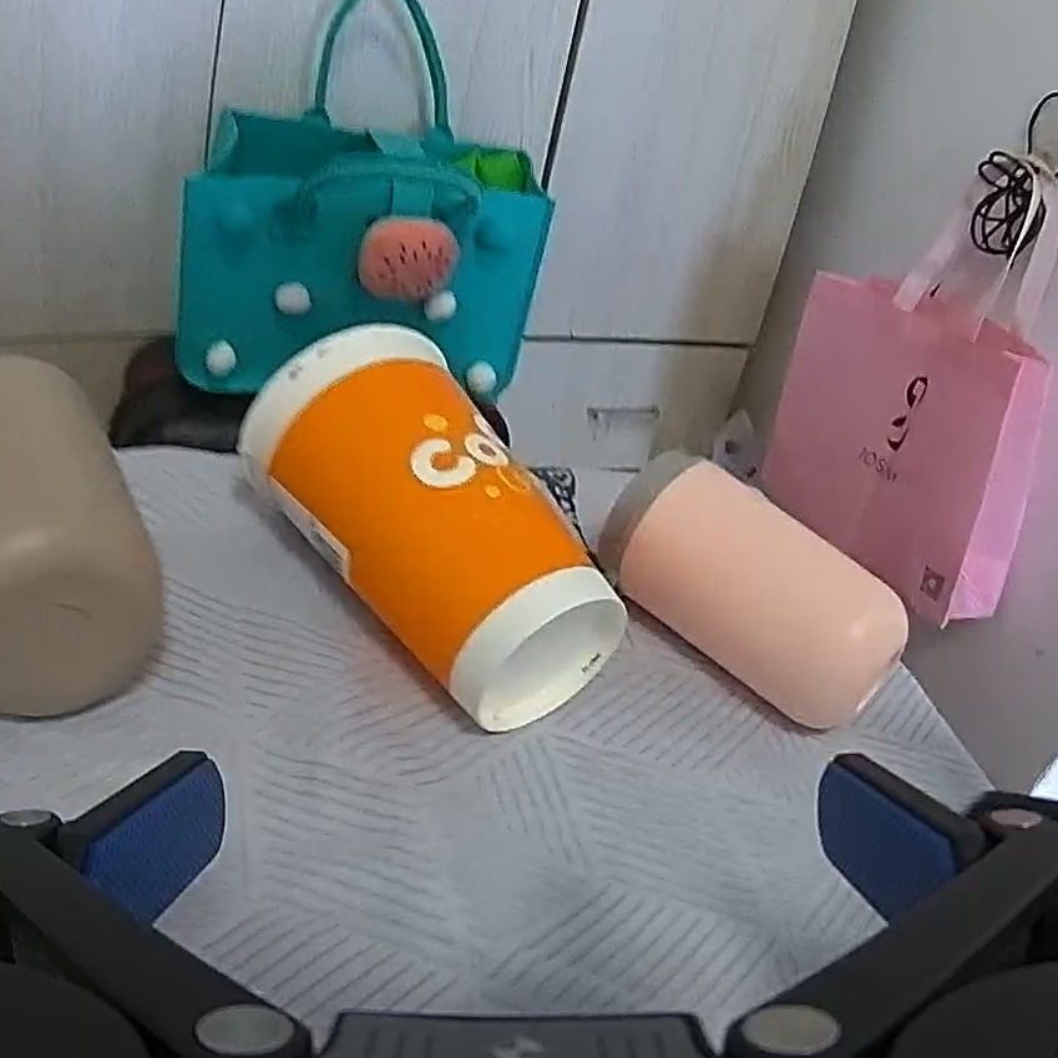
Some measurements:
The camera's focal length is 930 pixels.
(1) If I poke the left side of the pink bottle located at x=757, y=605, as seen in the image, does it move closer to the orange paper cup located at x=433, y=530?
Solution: no
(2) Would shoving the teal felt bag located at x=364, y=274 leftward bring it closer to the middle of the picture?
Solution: no
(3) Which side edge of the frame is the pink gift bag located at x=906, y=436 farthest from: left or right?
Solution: left
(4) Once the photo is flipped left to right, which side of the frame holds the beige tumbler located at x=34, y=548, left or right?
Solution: right
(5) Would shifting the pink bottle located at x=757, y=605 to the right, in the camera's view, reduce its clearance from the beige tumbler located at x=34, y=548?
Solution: no
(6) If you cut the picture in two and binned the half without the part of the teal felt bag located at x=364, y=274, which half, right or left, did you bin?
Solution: right
